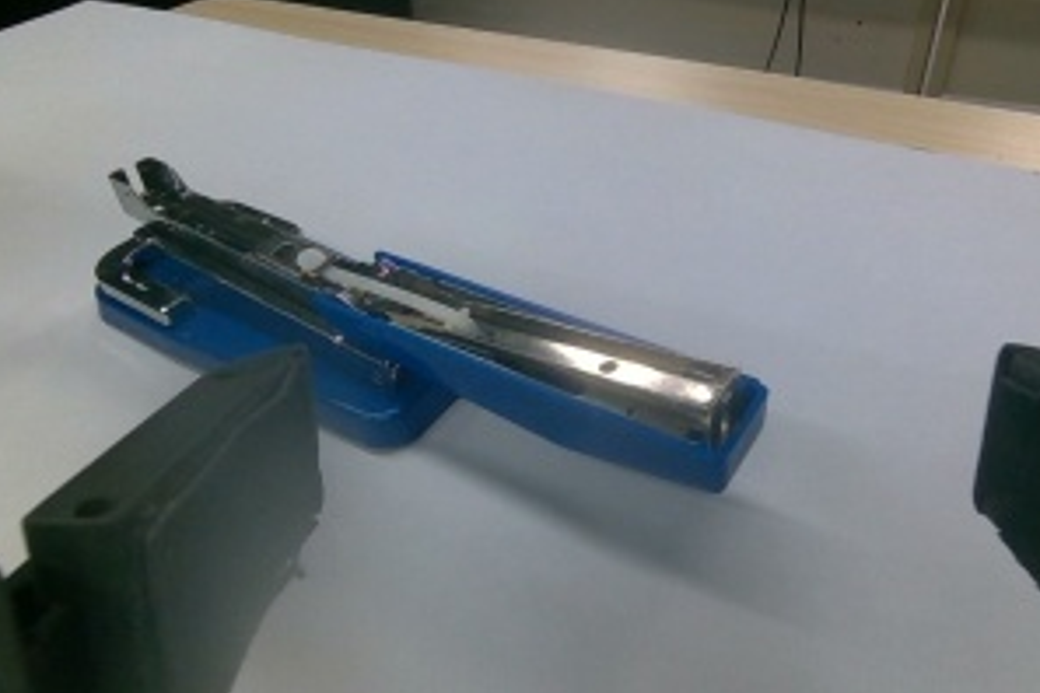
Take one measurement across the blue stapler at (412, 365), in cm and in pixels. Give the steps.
Real size ≈ 4.7 cm
Opposite edges: (383, 447), (446, 273)
Apparent size = √((446 - 383)² + (447 - 273)²) = 185 px
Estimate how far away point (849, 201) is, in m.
0.27
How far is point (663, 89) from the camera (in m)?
0.41
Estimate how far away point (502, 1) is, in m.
1.54
